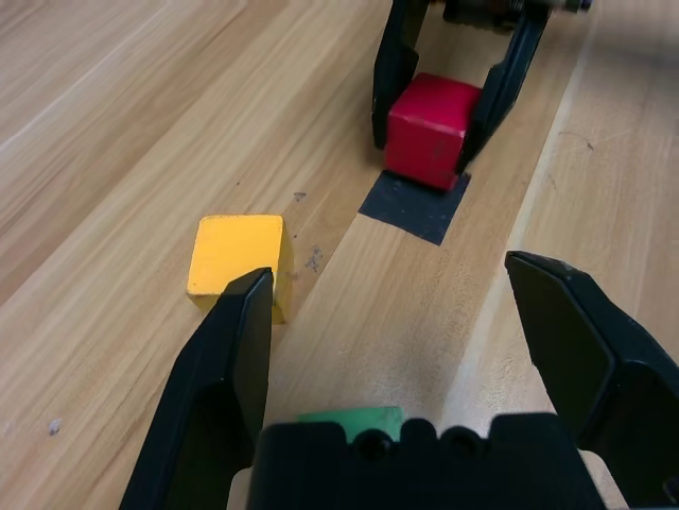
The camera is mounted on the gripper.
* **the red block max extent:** 5.5cm.
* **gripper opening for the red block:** 3.9cm.
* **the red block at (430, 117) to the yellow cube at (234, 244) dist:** 11.4cm.
